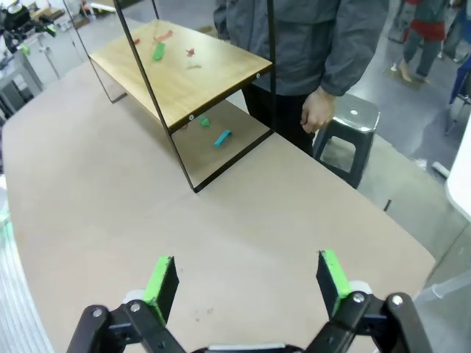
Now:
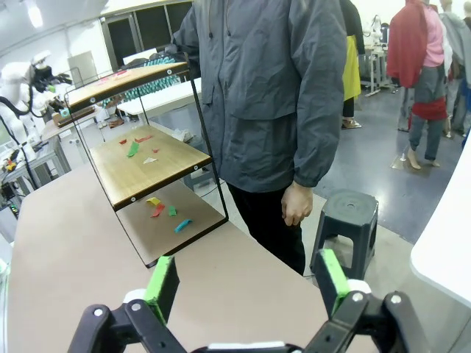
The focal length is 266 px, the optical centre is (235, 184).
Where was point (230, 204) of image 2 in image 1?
hidden
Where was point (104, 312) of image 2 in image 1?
on the gripper
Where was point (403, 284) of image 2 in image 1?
[396, 192]
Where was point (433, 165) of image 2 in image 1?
[423, 81]
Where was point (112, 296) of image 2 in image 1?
[159, 232]
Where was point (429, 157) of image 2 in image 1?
[421, 72]
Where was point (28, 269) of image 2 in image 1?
[34, 215]
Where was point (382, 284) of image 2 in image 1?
[376, 190]
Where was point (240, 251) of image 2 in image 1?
[298, 168]
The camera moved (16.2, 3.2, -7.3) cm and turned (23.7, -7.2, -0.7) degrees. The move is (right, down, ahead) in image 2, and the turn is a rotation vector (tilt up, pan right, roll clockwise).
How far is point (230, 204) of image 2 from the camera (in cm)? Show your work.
Same point in image 1: hidden, so can't triangulate
Estimated depth ≈ 216.8 cm
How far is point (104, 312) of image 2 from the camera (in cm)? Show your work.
Same point in image 1: it moves with the camera, so can't triangulate
Estimated depth ≈ 8.9 cm
